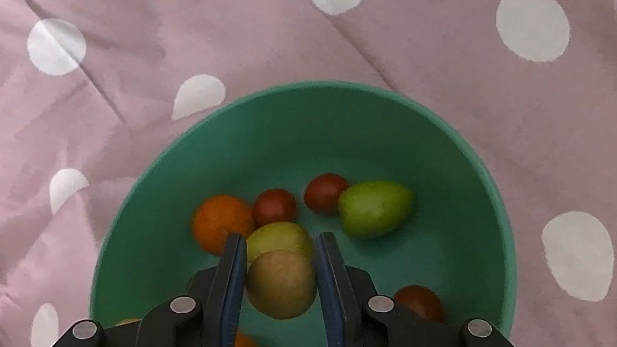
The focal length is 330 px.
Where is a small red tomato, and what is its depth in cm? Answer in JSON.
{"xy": [275, 204], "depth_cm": 20.6}
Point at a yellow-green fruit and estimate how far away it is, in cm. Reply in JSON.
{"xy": [281, 280], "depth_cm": 10.4}
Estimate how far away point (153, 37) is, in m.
0.344
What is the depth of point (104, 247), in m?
0.168
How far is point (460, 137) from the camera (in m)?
0.119
